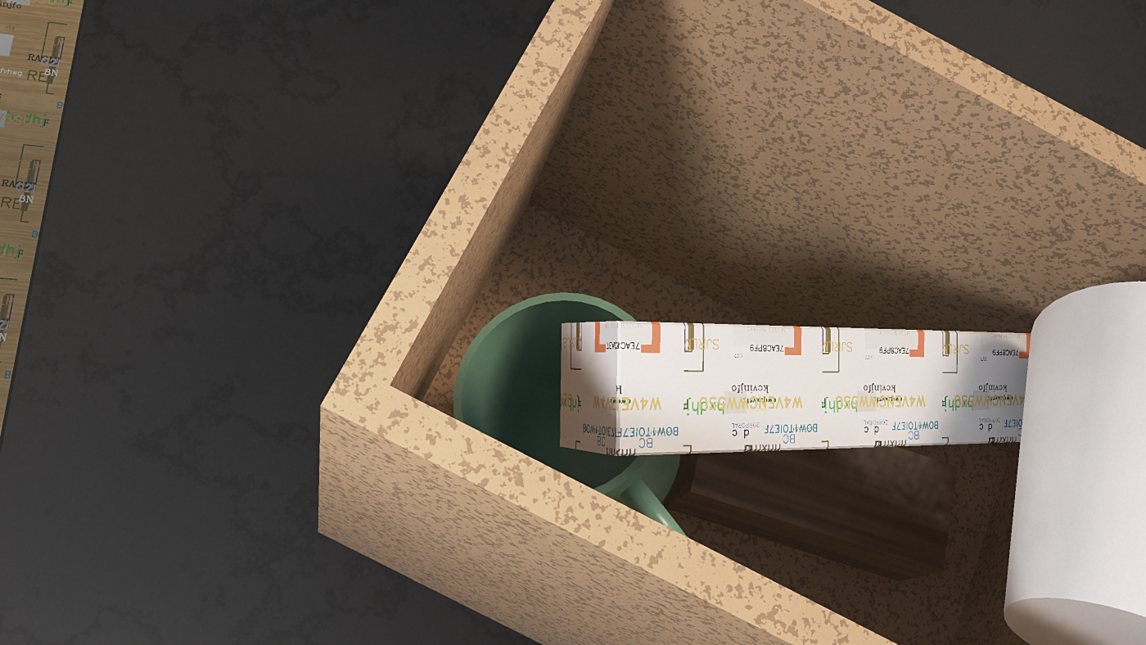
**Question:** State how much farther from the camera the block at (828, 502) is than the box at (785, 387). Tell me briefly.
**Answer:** Just about 130 mm.

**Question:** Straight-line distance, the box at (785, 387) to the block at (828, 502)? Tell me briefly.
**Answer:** Just about 149 mm.

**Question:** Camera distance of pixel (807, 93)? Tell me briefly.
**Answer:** 396 mm.

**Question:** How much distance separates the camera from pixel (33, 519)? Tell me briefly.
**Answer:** Maybe 464 mm.

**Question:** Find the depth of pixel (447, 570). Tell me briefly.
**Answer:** Maybe 427 mm.

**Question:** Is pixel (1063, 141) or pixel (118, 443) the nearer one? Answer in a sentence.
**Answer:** Pixel (1063, 141) sits closer.

